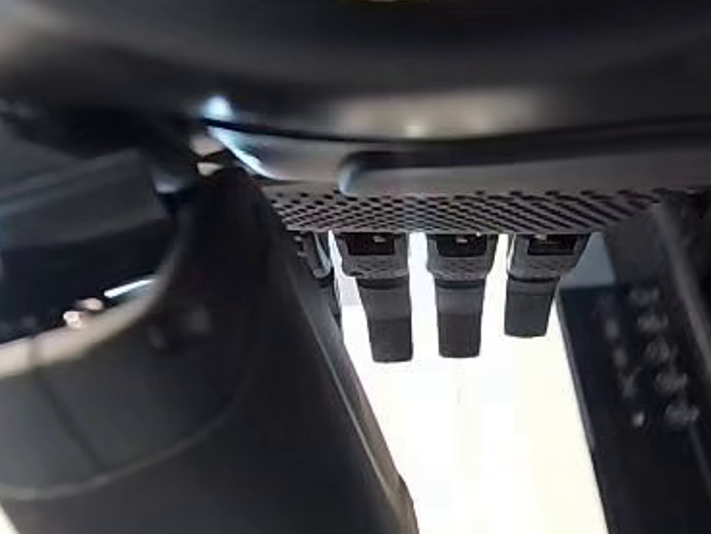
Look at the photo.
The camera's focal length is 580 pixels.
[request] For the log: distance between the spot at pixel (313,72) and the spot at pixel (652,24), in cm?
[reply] 2.8
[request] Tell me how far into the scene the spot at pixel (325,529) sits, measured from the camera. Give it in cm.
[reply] 6.5
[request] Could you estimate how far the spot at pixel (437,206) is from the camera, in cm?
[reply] 9.0
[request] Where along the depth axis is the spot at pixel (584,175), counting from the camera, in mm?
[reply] 62
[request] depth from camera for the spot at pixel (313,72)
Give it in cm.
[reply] 5.2
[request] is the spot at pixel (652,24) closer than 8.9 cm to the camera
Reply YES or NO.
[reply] YES
